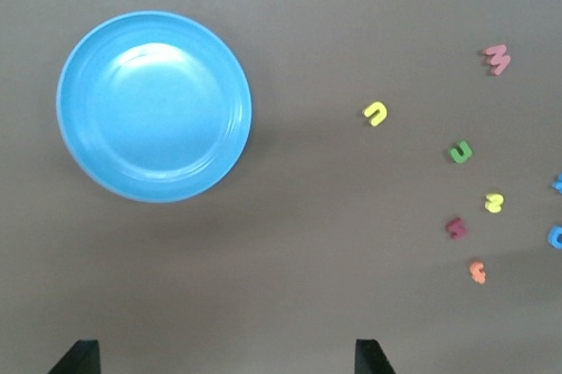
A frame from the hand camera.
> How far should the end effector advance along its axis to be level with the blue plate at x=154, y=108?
About 31.4 cm.
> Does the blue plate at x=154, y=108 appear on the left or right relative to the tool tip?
Left.
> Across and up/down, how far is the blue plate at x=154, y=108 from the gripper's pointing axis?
Left by 10.0 cm, up by 11.8 cm.
